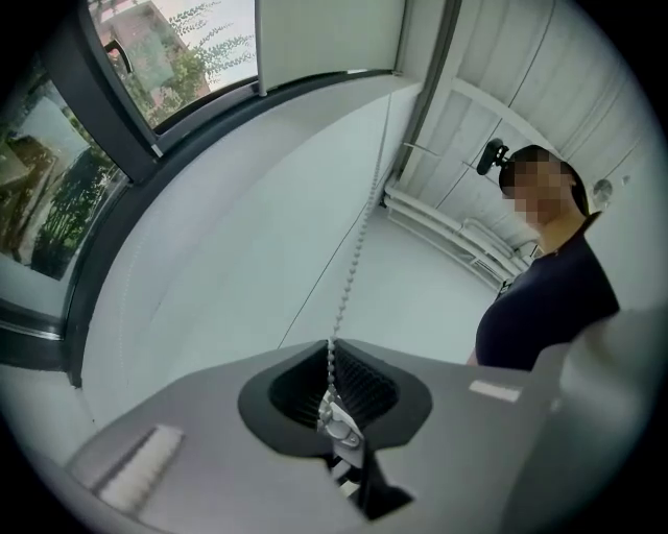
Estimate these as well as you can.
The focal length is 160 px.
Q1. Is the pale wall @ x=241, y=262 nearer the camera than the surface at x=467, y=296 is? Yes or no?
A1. Yes

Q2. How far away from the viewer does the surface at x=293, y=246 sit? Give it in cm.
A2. ~43 centimetres

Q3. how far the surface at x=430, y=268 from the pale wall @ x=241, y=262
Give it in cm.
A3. ~209 centimetres

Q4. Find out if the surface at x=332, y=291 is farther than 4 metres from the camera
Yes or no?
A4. No

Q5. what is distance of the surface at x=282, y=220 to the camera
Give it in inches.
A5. ~12 inches

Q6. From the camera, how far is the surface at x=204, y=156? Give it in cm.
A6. ~24 centimetres

